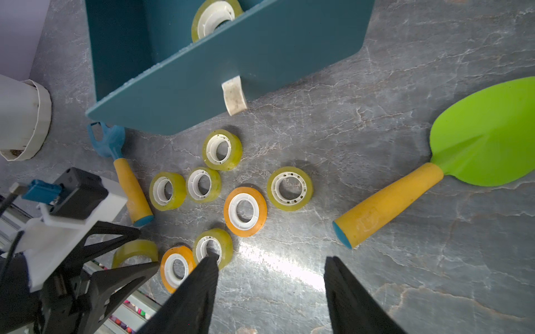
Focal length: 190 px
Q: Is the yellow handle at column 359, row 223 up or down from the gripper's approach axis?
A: down
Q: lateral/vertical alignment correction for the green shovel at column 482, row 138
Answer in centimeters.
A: right by 18.5 centimetres, then up by 3.2 centimetres
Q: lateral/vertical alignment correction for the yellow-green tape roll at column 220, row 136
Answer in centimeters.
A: left by 6.2 centimetres, then up by 1.1 centimetres
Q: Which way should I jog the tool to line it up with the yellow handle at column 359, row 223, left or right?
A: right
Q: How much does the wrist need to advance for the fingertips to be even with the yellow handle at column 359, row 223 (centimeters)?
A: 5.7 centimetres
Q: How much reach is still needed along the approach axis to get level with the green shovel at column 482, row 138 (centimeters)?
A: 9.4 centimetres
